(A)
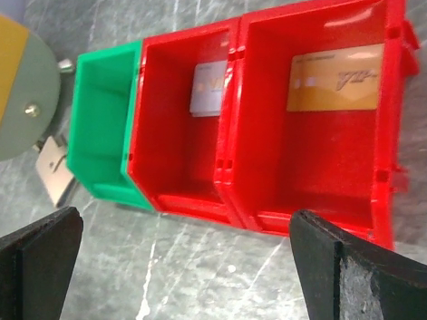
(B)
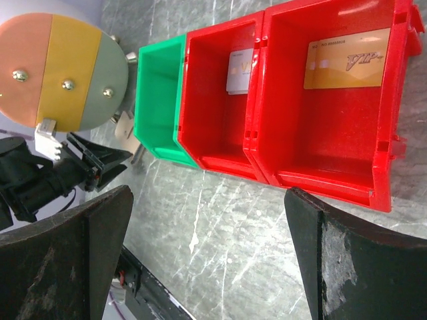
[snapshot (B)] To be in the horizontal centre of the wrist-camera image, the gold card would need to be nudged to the left.
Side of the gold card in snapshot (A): right.
